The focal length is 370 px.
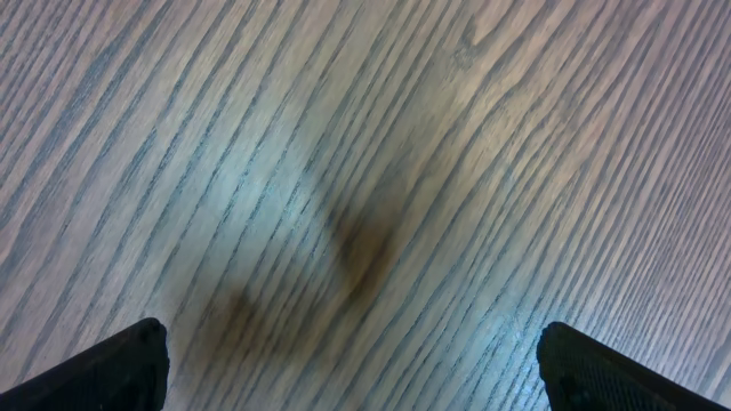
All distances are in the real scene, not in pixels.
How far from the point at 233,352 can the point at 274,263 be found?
0.124 ft

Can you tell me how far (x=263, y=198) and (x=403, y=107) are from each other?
6.6 centimetres

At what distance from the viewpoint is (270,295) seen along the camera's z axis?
0.144 m

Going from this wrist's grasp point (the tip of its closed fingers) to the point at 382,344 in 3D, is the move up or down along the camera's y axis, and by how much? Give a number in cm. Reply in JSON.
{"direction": "down", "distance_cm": 2.1}

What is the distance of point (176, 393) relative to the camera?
0.463ft

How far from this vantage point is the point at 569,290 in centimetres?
15.4

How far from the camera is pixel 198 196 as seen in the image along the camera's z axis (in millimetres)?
142

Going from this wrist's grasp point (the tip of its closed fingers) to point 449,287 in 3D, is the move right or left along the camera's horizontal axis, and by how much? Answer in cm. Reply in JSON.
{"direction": "right", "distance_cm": 3.5}

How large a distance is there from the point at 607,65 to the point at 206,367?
0.205 meters

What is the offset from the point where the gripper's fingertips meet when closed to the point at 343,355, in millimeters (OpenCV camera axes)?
(-7, 25, 52)

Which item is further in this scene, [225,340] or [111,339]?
[225,340]

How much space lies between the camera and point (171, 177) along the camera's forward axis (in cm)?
14.1

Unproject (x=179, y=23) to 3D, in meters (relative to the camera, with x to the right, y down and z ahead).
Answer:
(-0.071, -0.070, 0.142)

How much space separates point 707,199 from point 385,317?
0.488ft

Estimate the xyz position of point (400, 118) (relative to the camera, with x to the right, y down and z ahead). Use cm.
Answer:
(1.5, -3.5, 14.9)

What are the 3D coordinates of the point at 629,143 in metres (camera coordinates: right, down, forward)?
(0.114, -0.026, 0.157)

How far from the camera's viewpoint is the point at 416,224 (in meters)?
0.149

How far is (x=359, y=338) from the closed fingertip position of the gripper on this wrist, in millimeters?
55

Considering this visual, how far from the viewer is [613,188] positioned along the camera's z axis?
0.156 m

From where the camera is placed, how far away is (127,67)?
14.0cm

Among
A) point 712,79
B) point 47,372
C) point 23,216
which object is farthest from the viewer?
point 712,79

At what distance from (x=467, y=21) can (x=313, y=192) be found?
95 mm

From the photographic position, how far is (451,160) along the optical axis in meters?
0.150

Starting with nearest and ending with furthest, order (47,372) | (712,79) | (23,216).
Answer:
(47,372) → (23,216) → (712,79)

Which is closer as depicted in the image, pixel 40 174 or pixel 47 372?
pixel 47 372

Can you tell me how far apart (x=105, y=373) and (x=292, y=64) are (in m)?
0.117
